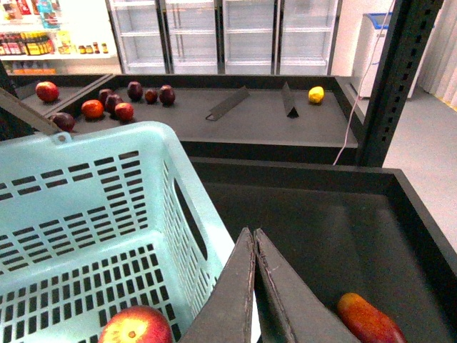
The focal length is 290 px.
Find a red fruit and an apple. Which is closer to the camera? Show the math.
Red fruit: pixel (46, 91), depth ≈ 145.9 cm
Apple: pixel (136, 326), depth ≈ 29.3 cm
Compare the depths: 29.3 < 145.9
Closer: apple
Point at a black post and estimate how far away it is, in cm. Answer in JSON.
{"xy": [396, 79], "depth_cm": 63.9}
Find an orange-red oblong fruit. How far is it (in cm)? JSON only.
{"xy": [368, 318], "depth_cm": 45.2}
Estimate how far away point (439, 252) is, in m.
0.545
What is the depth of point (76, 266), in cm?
41.4
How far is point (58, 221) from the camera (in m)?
0.371
